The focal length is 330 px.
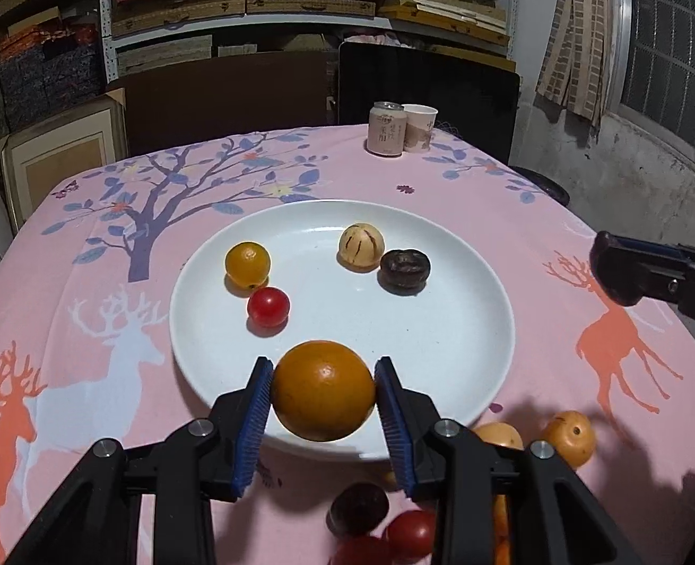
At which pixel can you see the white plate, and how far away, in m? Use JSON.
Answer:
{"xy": [460, 340], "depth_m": 0.239}

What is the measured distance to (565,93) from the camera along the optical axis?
107.7cm

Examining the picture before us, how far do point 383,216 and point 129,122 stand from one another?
3.975 ft

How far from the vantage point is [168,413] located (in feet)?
0.593

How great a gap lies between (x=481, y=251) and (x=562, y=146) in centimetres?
148.4

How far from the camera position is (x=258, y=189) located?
41.6cm

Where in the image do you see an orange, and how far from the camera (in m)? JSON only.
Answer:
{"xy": [323, 391], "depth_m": 0.100}

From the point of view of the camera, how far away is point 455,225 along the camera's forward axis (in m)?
0.387

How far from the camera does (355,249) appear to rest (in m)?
0.279

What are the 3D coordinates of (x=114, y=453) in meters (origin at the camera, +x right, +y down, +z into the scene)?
(-0.056, 0.042, 0.056)

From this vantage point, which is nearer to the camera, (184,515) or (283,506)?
(184,515)

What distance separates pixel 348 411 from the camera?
101mm

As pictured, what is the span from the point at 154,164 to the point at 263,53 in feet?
2.891

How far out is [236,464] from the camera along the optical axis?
0.066m

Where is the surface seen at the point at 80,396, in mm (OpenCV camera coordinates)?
(-195, 85, 169)

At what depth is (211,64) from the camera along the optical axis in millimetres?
971

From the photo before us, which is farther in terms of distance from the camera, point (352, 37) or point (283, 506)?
point (352, 37)

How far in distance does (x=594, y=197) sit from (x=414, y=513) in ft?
5.417

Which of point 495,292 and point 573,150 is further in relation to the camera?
point 573,150
